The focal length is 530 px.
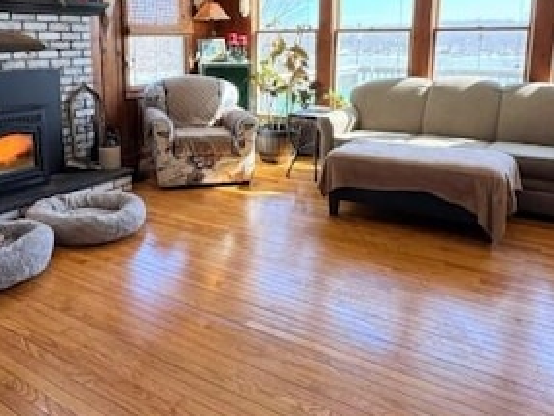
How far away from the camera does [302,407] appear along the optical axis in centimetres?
207

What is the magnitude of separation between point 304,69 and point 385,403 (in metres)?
4.05

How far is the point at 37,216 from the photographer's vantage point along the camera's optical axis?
133 inches

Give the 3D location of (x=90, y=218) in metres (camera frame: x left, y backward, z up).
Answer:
(1.19, -3.31, -0.05)

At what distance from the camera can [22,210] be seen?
3635mm

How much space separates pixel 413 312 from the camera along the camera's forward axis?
108 inches

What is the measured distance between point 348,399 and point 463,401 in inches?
16.5

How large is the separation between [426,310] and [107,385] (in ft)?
5.05

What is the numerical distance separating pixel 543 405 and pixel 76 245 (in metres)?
2.58

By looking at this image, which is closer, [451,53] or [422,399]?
[422,399]

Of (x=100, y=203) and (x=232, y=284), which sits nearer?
(x=232, y=284)

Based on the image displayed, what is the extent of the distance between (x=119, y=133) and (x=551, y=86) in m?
3.83

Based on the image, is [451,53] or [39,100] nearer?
[39,100]

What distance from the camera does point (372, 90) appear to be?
16.5 ft

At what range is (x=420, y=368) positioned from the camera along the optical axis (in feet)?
7.62

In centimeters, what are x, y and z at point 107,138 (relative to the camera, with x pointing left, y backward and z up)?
(155, -467, 64)

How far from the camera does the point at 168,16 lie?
5.37 meters

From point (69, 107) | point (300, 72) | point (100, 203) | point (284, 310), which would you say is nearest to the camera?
point (284, 310)

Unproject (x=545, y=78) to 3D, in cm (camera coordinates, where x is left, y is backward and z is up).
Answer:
(-232, -473, 116)

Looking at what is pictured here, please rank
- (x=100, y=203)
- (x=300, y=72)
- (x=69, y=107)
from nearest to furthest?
(x=100, y=203) → (x=69, y=107) → (x=300, y=72)

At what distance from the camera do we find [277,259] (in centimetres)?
329

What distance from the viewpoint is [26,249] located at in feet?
9.27

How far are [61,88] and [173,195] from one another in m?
1.34
